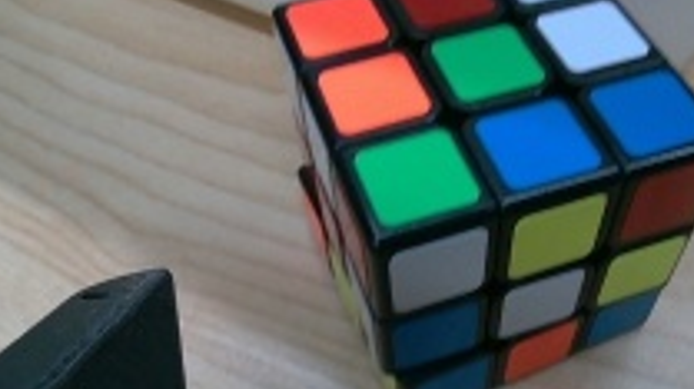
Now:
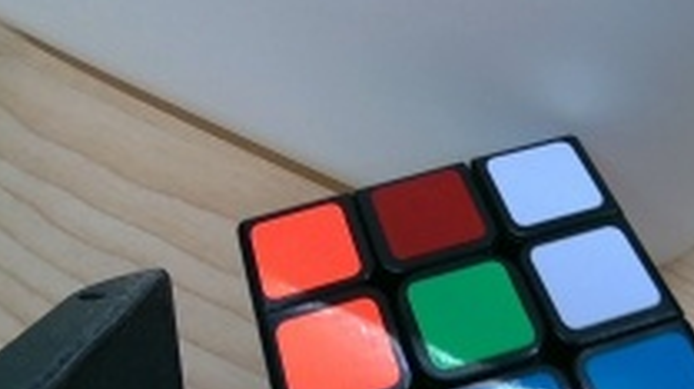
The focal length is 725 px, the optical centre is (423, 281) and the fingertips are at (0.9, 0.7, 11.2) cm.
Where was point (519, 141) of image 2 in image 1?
out of view
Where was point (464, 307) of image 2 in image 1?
[482, 59]
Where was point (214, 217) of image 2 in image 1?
[219, 82]
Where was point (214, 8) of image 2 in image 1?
out of view
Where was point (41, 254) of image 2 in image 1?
[53, 115]
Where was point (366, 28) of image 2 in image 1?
out of view
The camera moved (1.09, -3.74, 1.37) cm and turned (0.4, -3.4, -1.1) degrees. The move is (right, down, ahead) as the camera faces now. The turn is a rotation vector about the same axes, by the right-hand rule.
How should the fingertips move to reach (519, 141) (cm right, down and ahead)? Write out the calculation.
Match in image 1: out of view, so can't triangulate
Depth by eye ~ 12.4 cm
Right of the camera = (x - centre x) * depth / focal length = (519 - 423) * 12.4 / 725 = 1.6 cm
Down from the camera = (y - centre y) * depth / focal length = (141 - 281) * 12.4 / 725 = -2.4 cm
From the fingertips = (right, down, depth) - fingertips = (1.6, -2.4, 12.4) - (0.9, 0.7, 11.2) = (0.7, -3.1, 1.2) cm
Would the fingertips close on that exact spot? no
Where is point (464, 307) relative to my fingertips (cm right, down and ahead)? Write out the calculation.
Match in image 1: (482, 59)
Lens distortion: small
With the camera's turn undone = (482, 59) rotated by (-0.4, 3.4, 1.1) degrees = (530, 65)
Disparity in y = 65 - 307 = -242 px
Pixels from centre = 65 - 281 = -216 px
Depth = (focal length * move down - pixels from centre * move ahead) / disparity = (725 * (-3.74) - (-216) * 1.37) / (-242) = (-2711.5 - (-295.92)) / (-242) = -2415.58 / (-242) = 10.0 cm
Right of the camera = (x - centre x) * depth / focal length = (464 - 423) * 10.0 / 725 = 0.6 cm
Down from the camera = (y - centre y) * depth / focal length = (307 - 281) * 10.0 / 725 = 0.4 cm
From the fingertips = (right, down, depth) - fingertips = (0.6, 0.4, 10.0) - (0.9, 0.7, 11.2) = (-0.3, -0.3, -1.2) cm
Would the fingertips close on that exact spot? yes
